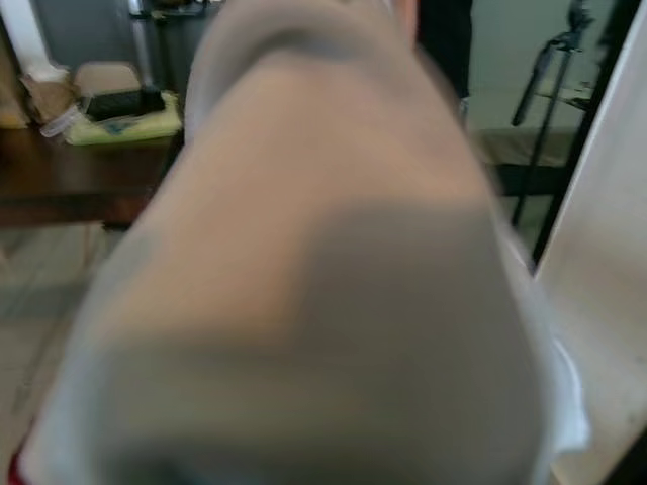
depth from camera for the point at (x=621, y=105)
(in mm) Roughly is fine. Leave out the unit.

724

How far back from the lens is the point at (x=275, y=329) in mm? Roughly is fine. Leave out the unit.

122

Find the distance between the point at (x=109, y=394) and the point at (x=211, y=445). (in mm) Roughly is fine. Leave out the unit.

31

